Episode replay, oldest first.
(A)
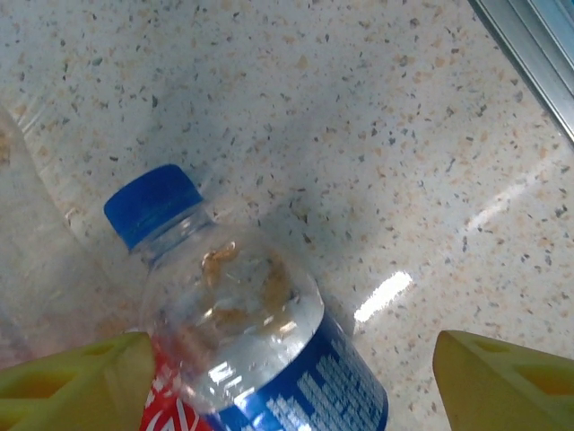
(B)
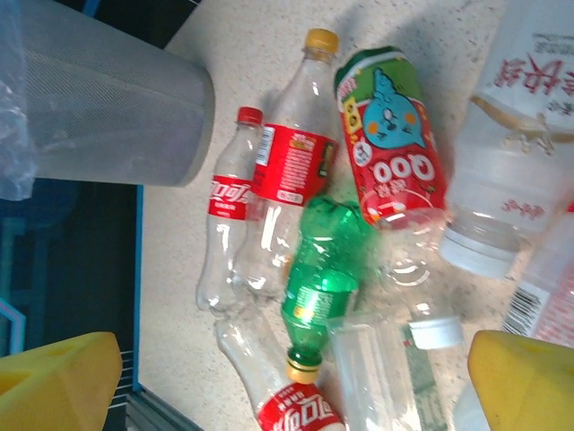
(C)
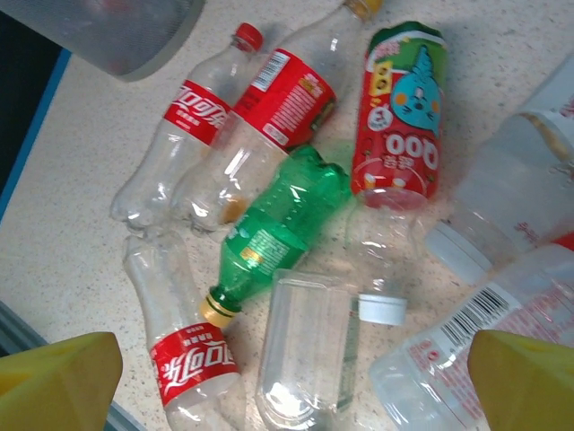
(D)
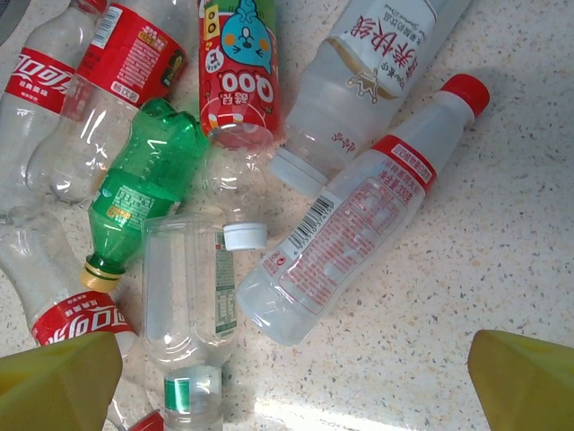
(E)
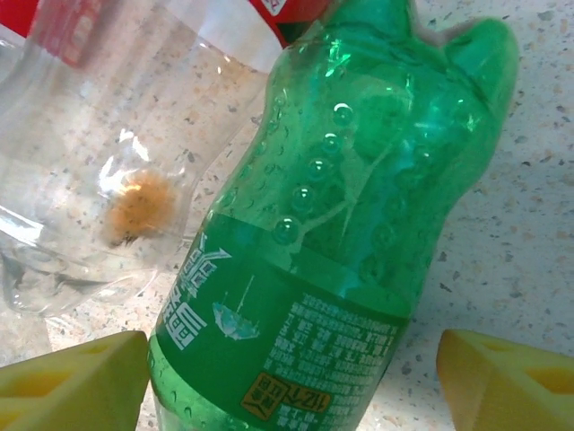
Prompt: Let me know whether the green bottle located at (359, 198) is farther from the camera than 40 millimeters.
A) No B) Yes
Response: B)

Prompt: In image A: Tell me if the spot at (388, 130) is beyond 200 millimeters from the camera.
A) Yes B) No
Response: B)

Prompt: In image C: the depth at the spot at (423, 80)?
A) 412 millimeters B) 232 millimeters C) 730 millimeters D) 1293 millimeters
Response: B)

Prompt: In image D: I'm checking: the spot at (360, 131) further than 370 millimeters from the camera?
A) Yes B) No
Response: B)

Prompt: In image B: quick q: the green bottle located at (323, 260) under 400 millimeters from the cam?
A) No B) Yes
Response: B)

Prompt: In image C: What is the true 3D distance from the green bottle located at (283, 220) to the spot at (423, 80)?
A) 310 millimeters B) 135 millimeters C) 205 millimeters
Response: B)

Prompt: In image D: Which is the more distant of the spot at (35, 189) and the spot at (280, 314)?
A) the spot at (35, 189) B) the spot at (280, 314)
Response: A)

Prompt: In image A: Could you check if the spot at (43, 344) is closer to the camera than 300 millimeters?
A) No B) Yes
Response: B)

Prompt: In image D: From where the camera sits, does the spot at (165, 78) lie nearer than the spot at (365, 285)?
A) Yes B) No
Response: B)

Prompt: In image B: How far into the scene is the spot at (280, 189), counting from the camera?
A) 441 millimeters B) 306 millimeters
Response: B)

